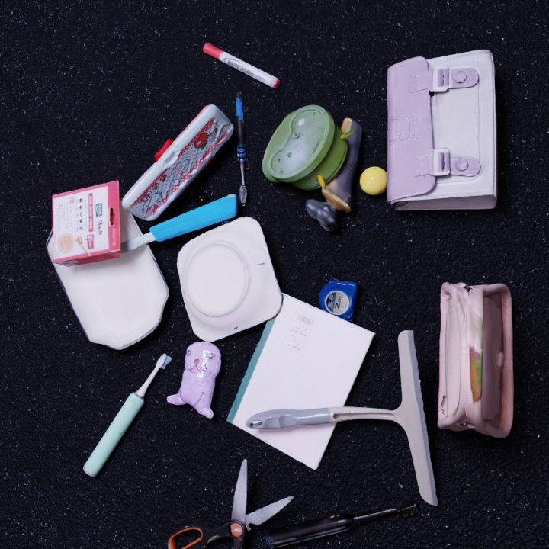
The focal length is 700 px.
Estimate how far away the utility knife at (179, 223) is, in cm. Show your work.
Opposite edges: (121, 250), (237, 203)
Real span across the view ≈ 19.2 cm
Apparent span = sqrt((237 - 121)^2 + (250 - 203)^2) = 125 px
Distance = focal length * real span / apparent span = 700 * 19.2 / 125 = 107.5 cm
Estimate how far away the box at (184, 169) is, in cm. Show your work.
Opposite edges: (225, 114), (133, 215)
Real span across the view ≈ 20.8 cm
Apparent span = sqrt((225 - 133)^2 + (215 - 114)^2) = 137 px
Distance = focal length * real span / apparent span = 700 * 20.8 / 137 = 106.3 cm
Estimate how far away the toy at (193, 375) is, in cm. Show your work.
Opposite edges: (213, 343), (189, 405)
Real span across the view ≈ 9.9 cm
Apparent span = sqrt((213 - 189)^2 + (405 - 343)^2) = 66 px
Distance = focal length * real span / apparent span = 700 * 9.9 / 66 = 105.0 cm
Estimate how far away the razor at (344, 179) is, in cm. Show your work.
Opposite edges: (362, 129), (320, 225)
Real span across the view ≈ 15.1 cm
Apparent span = sqrt((362 - 320)^2 + (225 - 129)^2) = 105 px
Distance = focal length * real span / apparent span = 700 * 15.1 / 105 = 100.7 cm
